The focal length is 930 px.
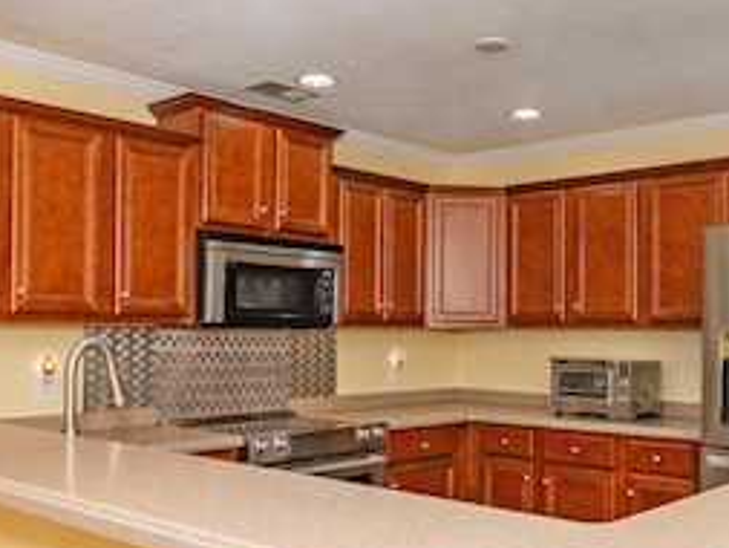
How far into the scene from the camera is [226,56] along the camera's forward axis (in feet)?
12.2

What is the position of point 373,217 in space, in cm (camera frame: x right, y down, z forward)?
(6, -29, 486)

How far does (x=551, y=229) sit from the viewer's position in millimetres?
4908

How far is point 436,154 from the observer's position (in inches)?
218

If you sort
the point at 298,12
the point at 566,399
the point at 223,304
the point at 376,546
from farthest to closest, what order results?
the point at 566,399 → the point at 223,304 → the point at 298,12 → the point at 376,546

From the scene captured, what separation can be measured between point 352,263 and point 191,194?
1068mm

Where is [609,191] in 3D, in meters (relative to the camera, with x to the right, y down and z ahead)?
(1.25, -0.42, 4.63)

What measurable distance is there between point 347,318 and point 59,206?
1.62 metres

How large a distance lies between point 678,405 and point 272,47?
2.71m

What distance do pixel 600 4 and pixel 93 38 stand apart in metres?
1.85

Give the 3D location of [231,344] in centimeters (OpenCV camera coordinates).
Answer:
(-61, 34, 453)

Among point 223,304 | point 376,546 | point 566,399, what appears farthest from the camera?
point 566,399

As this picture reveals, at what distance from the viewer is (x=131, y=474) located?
177 cm

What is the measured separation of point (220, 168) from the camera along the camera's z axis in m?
4.06

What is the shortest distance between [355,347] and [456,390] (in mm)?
888

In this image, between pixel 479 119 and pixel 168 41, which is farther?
pixel 479 119

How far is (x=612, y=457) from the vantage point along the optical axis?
13.9 feet

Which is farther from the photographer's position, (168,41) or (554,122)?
(554,122)

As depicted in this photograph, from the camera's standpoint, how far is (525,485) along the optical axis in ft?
15.1

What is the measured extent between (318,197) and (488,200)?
116cm

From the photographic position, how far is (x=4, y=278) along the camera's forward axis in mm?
3436

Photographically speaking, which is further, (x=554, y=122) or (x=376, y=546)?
(x=554, y=122)

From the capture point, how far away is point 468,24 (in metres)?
3.23
